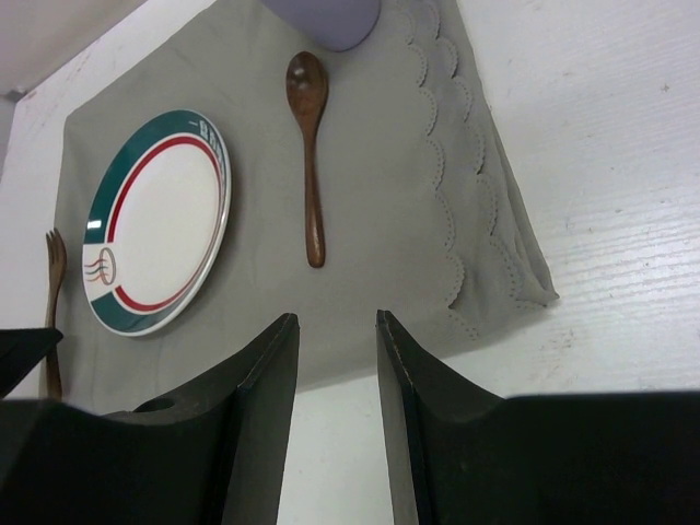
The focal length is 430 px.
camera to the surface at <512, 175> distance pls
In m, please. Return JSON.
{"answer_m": 0.236}
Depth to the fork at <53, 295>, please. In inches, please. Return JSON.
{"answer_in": 17.6}
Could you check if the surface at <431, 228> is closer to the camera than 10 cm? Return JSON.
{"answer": false}
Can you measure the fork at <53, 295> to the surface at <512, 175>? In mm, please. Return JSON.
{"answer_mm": 461}
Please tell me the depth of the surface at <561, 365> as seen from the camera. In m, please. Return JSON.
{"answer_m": 0.206}
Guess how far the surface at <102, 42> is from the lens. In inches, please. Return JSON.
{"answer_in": 22.3}
